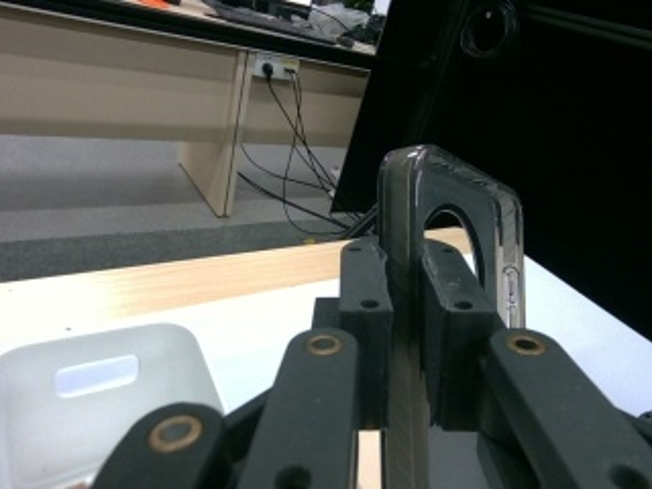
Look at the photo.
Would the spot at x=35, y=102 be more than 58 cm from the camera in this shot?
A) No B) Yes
B
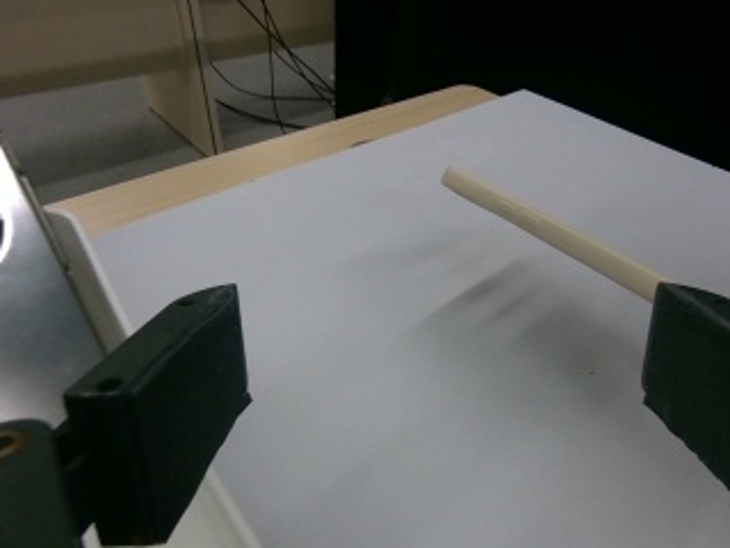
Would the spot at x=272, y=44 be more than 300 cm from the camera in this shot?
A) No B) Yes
A
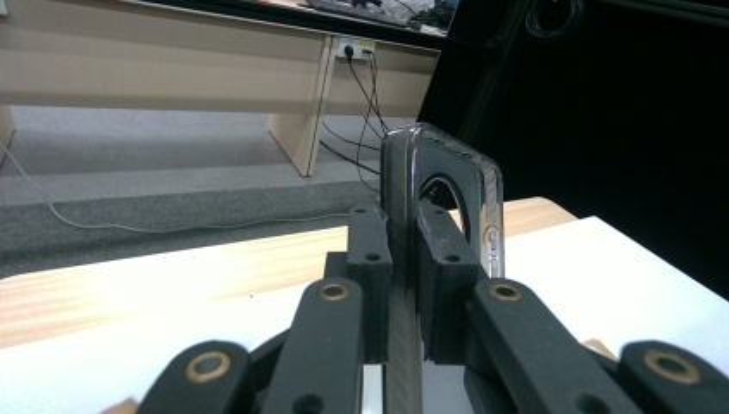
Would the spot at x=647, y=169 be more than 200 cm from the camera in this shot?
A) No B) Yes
A
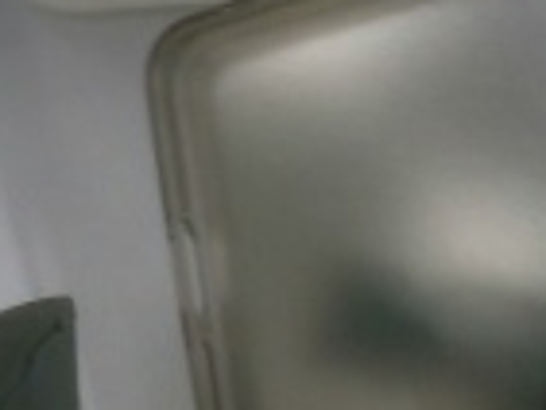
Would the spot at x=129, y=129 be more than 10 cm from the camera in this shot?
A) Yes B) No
A
